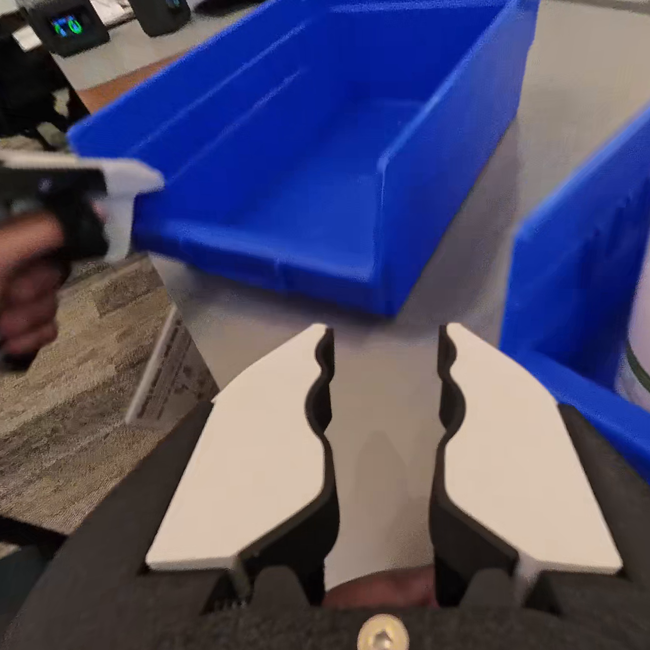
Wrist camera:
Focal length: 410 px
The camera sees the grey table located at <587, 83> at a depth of 37.1 centimeters.
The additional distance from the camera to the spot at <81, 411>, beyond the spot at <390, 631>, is 130.3 centimeters.
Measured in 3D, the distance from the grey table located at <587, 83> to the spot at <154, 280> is 161.3 centimeters.
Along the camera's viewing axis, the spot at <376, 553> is 16.4 centimeters out.
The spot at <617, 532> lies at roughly 5.6 centimeters from the camera.
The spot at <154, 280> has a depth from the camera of 172.4 centimeters.
